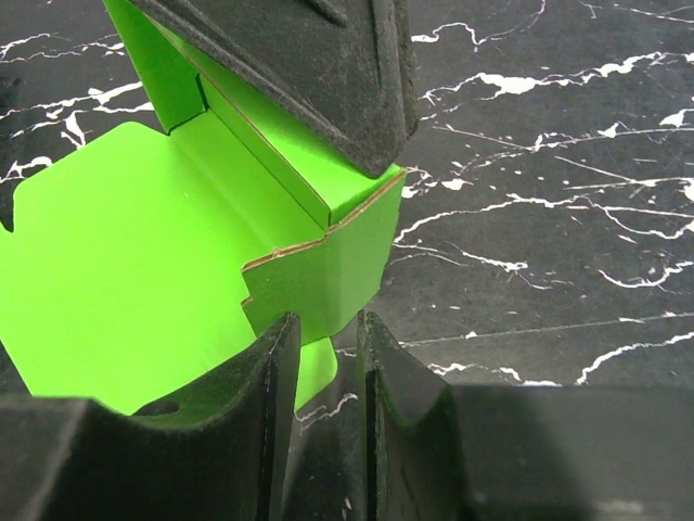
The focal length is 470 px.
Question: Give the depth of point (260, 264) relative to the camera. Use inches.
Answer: 4.5 inches.

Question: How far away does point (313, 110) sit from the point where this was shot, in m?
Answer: 0.110 meters.

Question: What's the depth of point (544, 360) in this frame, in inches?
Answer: 7.1 inches.

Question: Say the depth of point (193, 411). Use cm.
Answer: 6.9 centimeters.

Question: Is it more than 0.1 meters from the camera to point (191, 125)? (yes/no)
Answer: Yes.

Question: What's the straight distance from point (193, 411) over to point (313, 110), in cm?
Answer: 7.2 centimeters.

